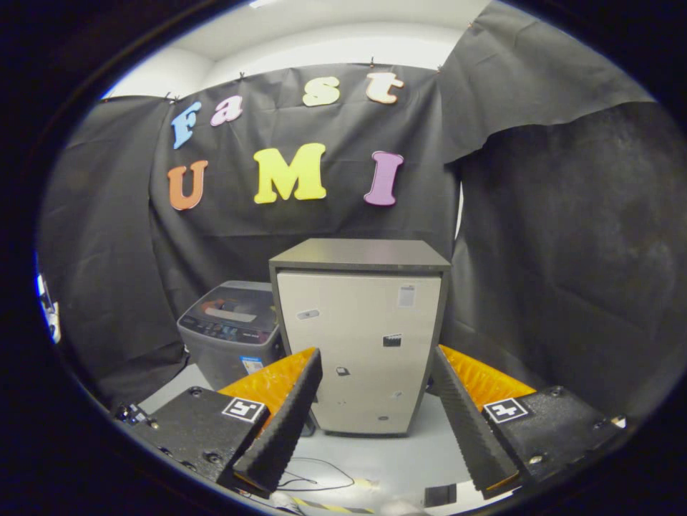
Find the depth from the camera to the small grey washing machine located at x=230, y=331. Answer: 60.4 cm
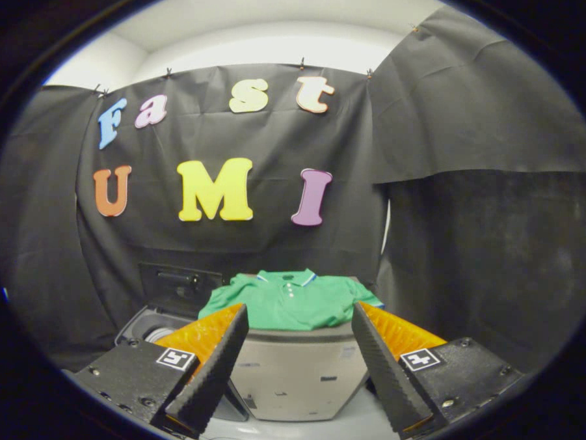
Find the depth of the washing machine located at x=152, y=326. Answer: 56.9 cm
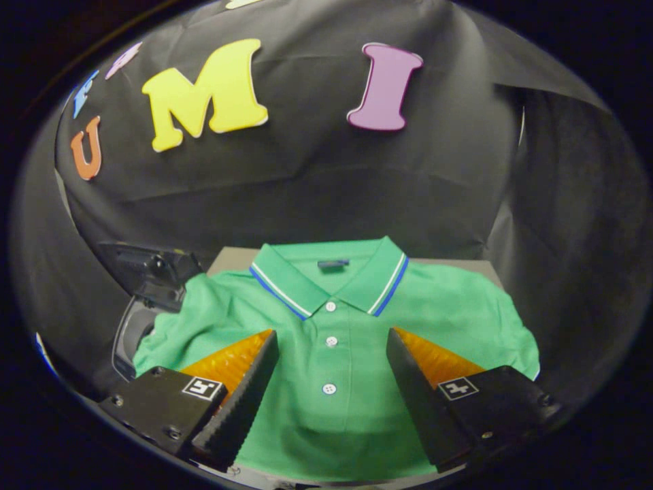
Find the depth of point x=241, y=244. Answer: 71.6 cm
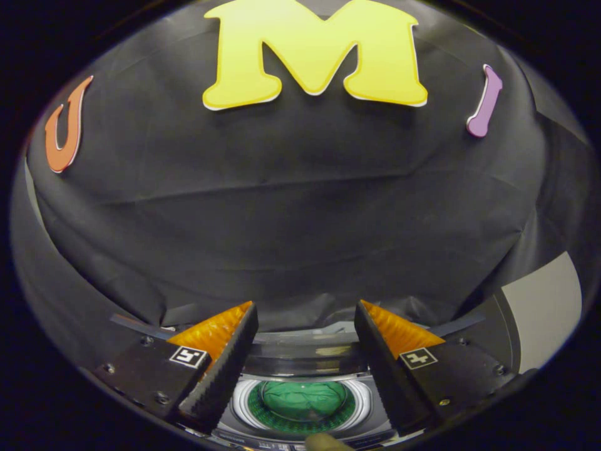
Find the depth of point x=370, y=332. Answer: 10.3 cm
